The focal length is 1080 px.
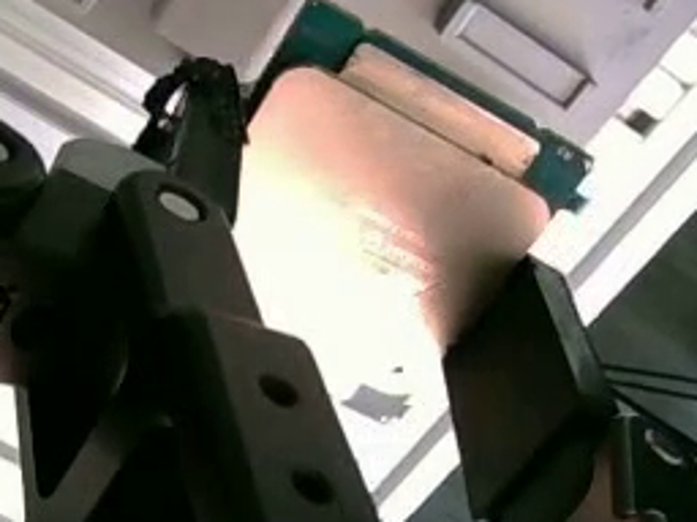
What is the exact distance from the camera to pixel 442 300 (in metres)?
0.16

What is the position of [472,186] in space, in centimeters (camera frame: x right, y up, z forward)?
(1.7, 1.0, 14.7)

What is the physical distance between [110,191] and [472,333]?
0.07m

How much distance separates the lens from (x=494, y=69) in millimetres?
382

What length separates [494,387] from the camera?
151 millimetres

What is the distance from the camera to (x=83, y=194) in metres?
0.12

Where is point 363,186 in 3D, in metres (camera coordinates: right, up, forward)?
(0.002, 0.010, 0.147)

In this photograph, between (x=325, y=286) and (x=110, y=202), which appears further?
(x=325, y=286)

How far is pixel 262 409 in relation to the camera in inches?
3.37

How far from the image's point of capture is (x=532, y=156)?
0.484 ft

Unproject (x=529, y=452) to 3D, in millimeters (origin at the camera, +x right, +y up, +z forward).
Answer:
(23, -24, 136)

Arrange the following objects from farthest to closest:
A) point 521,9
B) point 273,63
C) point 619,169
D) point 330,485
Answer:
point 619,169 > point 521,9 > point 273,63 > point 330,485

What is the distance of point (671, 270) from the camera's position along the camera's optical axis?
4.587ft

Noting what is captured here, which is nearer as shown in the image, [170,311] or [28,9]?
[170,311]

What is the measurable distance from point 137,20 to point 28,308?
29.4cm

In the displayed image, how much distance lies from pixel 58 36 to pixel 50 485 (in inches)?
12.33

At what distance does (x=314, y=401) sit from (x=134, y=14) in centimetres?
31.8

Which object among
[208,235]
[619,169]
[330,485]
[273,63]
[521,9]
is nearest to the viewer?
[330,485]

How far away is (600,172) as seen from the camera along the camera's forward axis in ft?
1.39

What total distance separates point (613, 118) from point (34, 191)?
1.102 feet

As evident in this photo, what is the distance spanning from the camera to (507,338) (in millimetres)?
153

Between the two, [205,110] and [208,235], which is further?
[205,110]

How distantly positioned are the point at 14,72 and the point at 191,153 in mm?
292
